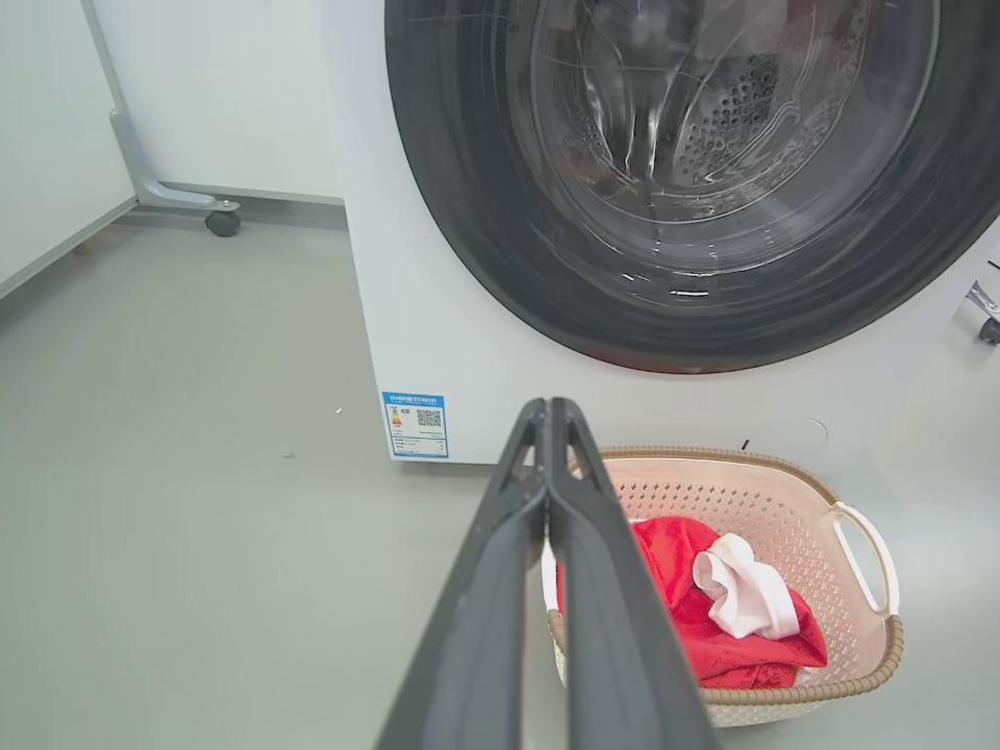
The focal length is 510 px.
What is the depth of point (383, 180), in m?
0.41
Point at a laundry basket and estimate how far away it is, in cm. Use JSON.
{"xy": [748, 493], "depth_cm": 54.4}
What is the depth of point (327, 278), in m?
1.02
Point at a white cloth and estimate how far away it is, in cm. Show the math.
Location: (753, 607)
Endpoints: (717, 540), (765, 636)
Size in pixels = √((765 - 717)² + (636 - 540)²) = 107 px
Actual size ≈ 9.7 cm
Depth = focal length × actual size / size in pixels = 510 × 9.7 / 107 = 46.2 cm
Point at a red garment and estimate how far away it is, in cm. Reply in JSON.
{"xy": [753, 663], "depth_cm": 42.9}
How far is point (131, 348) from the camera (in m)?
0.80
